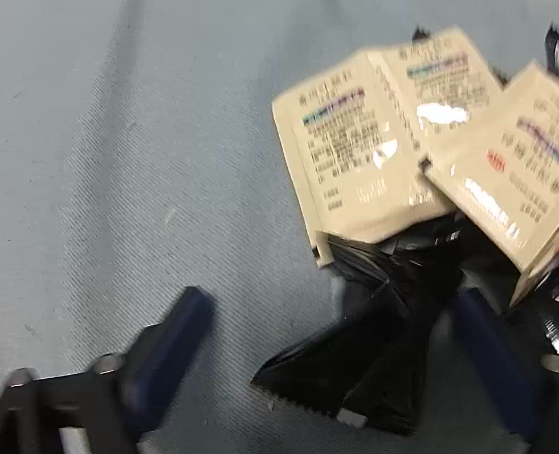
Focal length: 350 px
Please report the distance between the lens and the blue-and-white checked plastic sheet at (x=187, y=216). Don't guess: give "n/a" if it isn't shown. n/a
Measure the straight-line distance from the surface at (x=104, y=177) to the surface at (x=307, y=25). About 5.0 inches.
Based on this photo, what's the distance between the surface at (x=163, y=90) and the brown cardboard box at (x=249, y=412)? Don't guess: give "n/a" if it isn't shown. n/a
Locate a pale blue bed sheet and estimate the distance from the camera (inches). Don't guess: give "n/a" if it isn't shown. (x=109, y=90), 6.3 inches
